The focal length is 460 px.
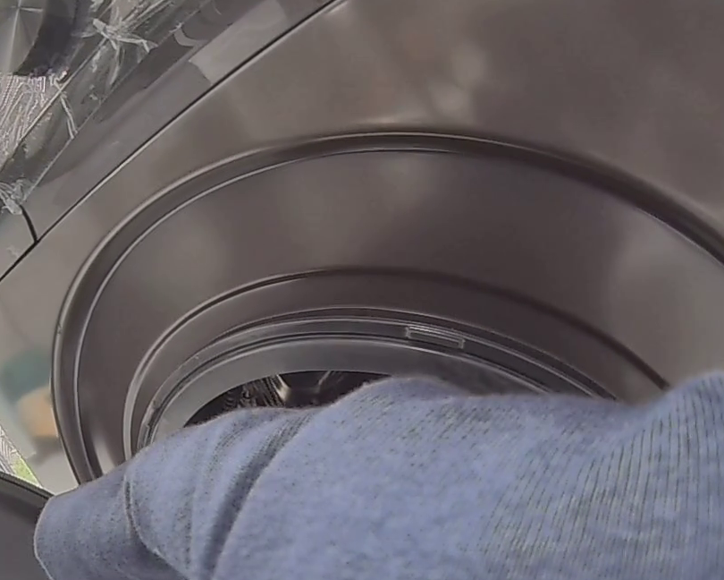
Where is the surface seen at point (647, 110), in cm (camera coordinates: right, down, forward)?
(8.2, -5.0, 12.1)

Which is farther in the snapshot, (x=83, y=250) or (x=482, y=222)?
(x=83, y=250)

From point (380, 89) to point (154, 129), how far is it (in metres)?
0.09

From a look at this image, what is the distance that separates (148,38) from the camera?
14.4cm

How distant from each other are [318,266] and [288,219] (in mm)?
21

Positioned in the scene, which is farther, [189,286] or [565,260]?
[189,286]

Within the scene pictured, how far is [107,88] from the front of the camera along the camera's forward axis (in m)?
0.16

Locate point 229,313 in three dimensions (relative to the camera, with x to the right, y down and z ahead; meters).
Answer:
(-0.058, 0.010, 0.199)

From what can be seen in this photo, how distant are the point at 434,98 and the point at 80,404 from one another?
272 millimetres

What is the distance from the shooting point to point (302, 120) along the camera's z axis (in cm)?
14.9

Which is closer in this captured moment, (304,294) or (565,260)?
(565,260)

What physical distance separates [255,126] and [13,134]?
12.8 centimetres

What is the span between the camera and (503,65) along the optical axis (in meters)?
0.13

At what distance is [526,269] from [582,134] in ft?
0.15

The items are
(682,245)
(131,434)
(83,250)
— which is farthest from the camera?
(131,434)

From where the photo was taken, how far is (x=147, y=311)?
0.695 ft

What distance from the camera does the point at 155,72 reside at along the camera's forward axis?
151 mm

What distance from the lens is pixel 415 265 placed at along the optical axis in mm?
167

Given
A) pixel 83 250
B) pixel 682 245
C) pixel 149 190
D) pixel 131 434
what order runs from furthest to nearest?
pixel 131 434 → pixel 83 250 → pixel 149 190 → pixel 682 245

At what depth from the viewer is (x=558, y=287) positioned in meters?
0.15

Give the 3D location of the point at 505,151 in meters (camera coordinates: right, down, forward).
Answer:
(0.044, -0.041, 0.139)

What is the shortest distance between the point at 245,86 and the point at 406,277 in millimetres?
87

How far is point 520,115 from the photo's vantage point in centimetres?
13.2
